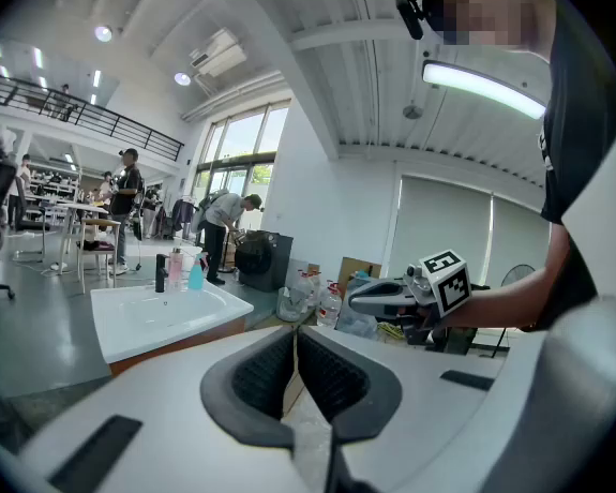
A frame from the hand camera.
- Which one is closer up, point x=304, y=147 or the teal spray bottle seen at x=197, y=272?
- Should be the teal spray bottle seen at x=197, y=272.
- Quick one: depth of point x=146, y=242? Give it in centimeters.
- 321.7 centimeters.
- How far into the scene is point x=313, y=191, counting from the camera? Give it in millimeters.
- 3044 millimeters, roughly.
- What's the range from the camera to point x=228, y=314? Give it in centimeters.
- It's about 64.1 centimeters away.
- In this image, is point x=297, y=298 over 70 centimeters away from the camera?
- Yes
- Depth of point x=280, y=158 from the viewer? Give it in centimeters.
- Looks like 332.1 centimeters.
